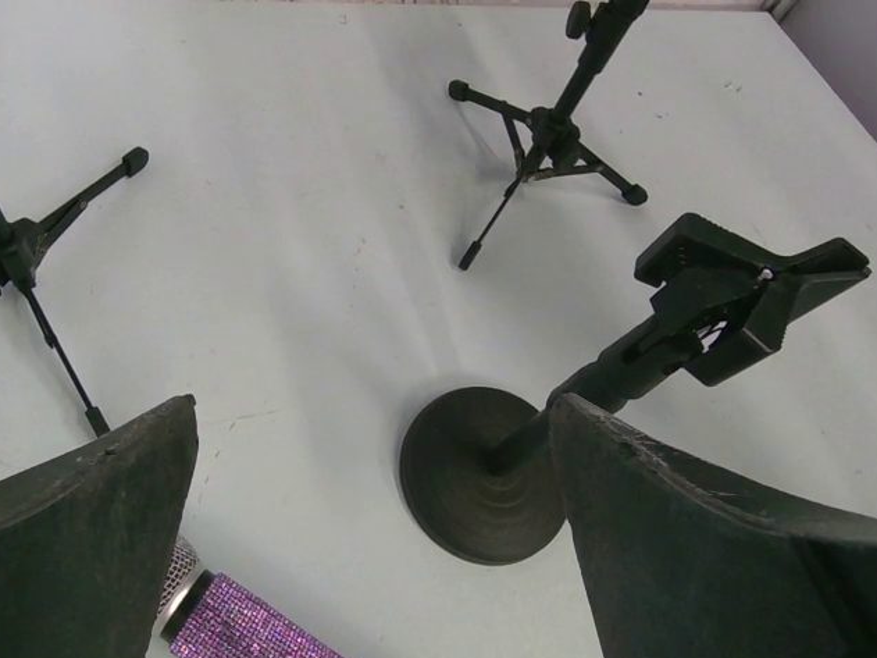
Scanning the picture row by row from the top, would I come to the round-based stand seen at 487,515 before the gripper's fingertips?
no

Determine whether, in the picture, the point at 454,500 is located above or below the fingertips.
below

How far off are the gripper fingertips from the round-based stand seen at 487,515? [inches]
9 in

